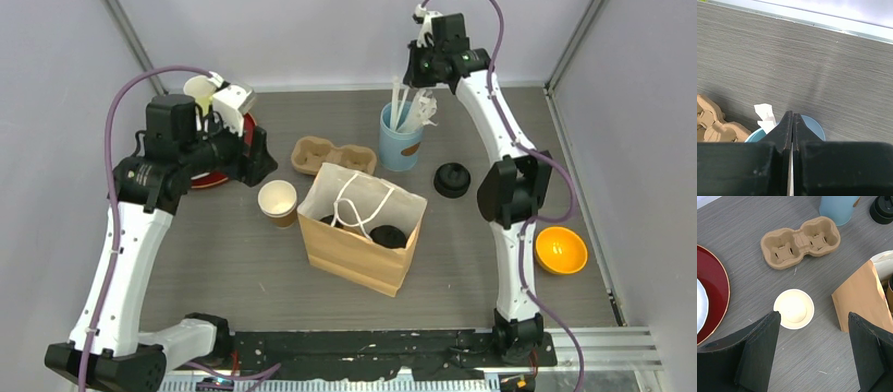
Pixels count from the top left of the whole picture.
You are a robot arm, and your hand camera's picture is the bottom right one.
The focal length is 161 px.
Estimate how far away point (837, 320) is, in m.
0.46
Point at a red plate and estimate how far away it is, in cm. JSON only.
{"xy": [710, 274], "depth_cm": 43.9}
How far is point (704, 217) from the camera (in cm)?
47.4
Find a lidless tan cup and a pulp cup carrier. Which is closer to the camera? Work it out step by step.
Lidless tan cup: at (794, 309), depth ≈ 38.1 cm
Pulp cup carrier: at (800, 242), depth ≈ 42.9 cm
Depths: 38.1 < 42.9
Closer: lidless tan cup
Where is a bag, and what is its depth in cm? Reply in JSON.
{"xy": [861, 300], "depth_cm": 26.5}
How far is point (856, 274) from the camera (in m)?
0.26
